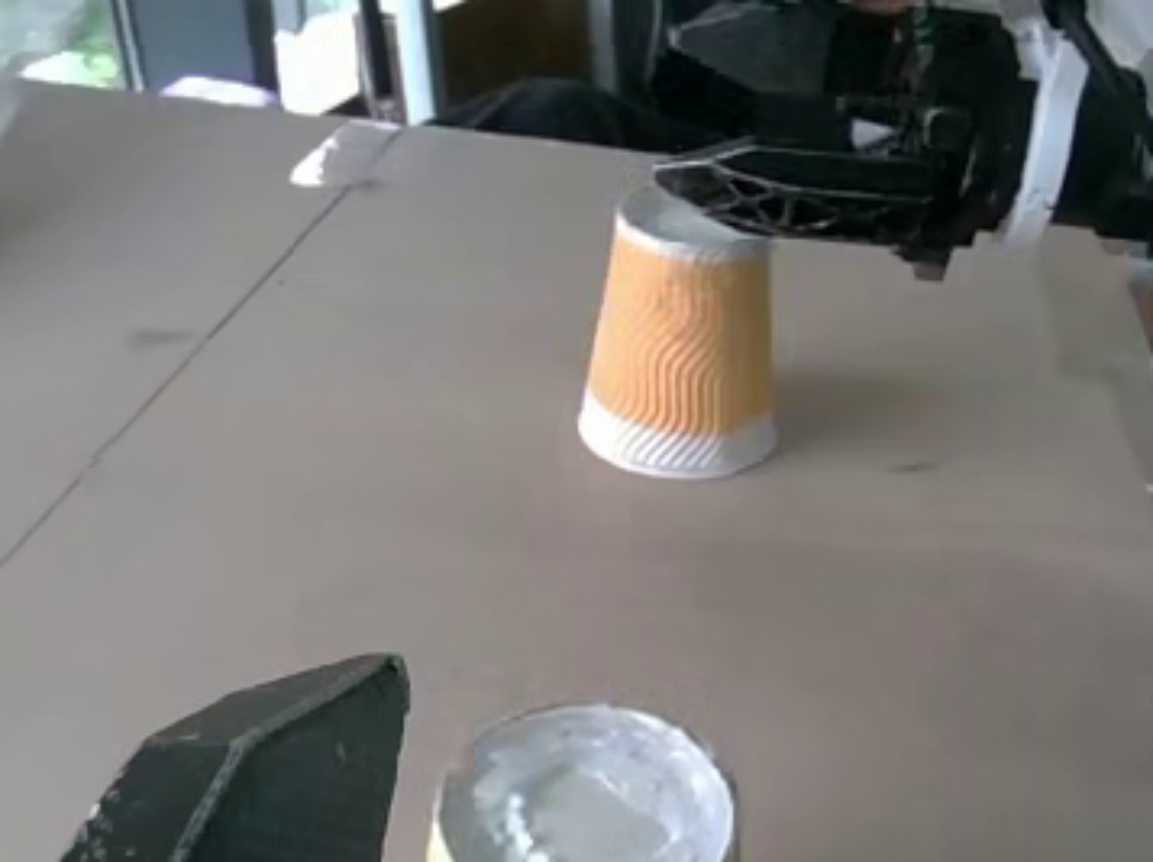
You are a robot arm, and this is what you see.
How wide should I open the fingers to get around the cup located at (679, 405) (m)? Answer in a sentence.
Answer: It measures about 0.058m.
For this image, determine the depth of the cup located at (679, 405). (in m) Tell me briefly.
Answer: Close to 0.422m.
How long is it, the cup located at (679, 405) (m)? Tell me briefly.
Answer: Roughly 0.086m.
